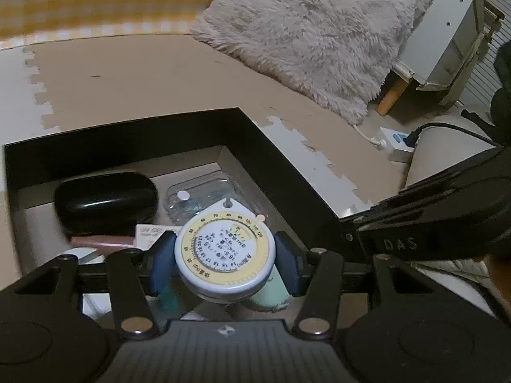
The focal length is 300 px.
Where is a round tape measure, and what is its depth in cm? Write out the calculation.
Pixel: (224, 253)
Edge pixels: (181, 278), (269, 229)
Size in pixels = √((269 − 181)² + (278 − 229)²) = 101 px
Actual size ≈ 4.7 cm
Depth = focal length × actual size / size in pixels = 300 × 4.7 / 101 = 14.0 cm
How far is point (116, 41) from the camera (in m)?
0.45
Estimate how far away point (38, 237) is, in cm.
18.9
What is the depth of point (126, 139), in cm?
22.2
